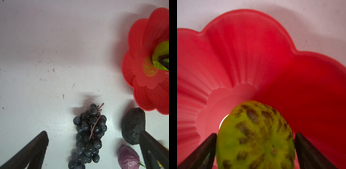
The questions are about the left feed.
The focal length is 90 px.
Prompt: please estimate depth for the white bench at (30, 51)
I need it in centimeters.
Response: 22.6 centimeters

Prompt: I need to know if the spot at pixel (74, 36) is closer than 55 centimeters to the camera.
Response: Yep

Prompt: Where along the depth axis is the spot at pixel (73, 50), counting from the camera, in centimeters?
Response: 23.9 centimeters

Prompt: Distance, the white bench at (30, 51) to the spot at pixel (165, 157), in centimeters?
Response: 26.8 centimeters

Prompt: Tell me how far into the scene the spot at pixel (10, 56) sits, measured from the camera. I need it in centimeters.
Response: 22.1 centimeters

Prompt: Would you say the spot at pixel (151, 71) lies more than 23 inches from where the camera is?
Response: Nope

